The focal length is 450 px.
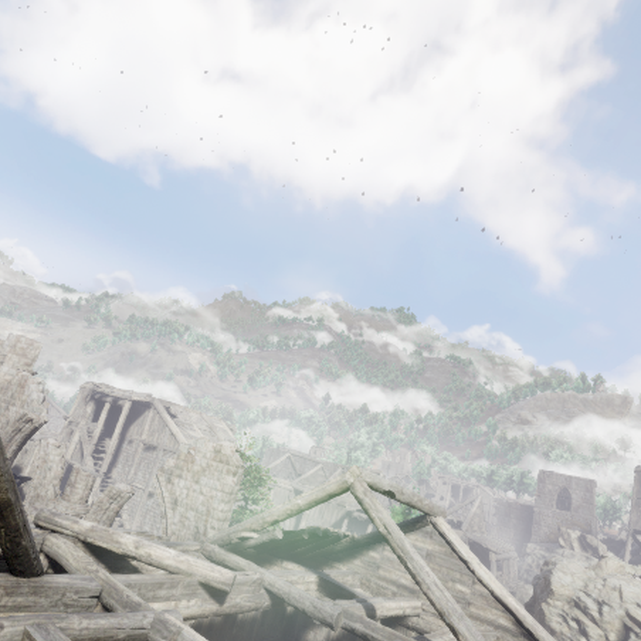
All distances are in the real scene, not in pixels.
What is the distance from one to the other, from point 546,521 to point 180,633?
5940cm

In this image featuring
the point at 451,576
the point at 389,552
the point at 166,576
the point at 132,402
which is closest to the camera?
the point at 166,576

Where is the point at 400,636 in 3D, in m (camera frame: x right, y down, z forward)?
(1.70, 6.84, 9.52)

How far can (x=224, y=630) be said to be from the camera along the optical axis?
44.4 feet

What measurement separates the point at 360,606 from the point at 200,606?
4.01 metres

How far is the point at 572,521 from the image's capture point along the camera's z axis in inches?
2090

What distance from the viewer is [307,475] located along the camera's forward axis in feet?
152

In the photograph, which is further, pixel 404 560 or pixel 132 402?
pixel 132 402

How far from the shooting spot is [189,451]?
1624cm

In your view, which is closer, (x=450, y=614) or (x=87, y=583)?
(x=87, y=583)

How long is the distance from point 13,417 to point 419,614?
63.7 ft

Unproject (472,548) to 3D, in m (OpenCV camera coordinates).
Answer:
(12.38, 18.88, 36.80)

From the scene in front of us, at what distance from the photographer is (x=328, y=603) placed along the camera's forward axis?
10.4m

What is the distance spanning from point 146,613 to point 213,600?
341cm

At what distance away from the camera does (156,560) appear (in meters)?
9.71

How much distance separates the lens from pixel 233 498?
15.5 metres

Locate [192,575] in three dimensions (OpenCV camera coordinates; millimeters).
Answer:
(-2837, 5650, 9620)

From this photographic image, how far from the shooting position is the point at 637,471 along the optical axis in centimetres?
4302

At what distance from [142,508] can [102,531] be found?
2216cm

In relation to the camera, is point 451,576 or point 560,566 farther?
point 560,566

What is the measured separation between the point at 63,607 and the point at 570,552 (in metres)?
45.3

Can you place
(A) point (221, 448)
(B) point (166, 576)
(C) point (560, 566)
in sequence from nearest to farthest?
1. (B) point (166, 576)
2. (A) point (221, 448)
3. (C) point (560, 566)

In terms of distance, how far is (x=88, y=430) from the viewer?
109 feet
